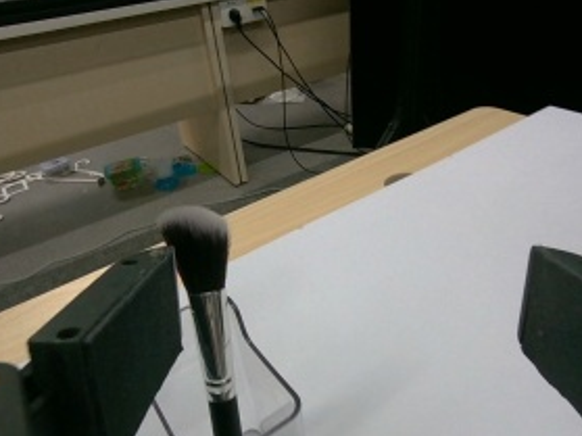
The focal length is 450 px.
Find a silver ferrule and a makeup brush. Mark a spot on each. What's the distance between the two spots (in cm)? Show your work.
Silver ferrule: pixel (205, 303), depth ~ 17.5 cm
Makeup brush: pixel (192, 228), depth ~ 16.8 cm
Gap in the image plane ~ 2.9 cm
Depth gap = 17.5 - 16.8 = 0.7 cm
Total distance = sqrt(gap in the image plane**2 + depth gap**2) = sqrt(2.9**2 + 0.7**2) = 3.0 cm
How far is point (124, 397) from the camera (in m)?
0.07
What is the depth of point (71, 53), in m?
1.27
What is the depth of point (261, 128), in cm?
223.0
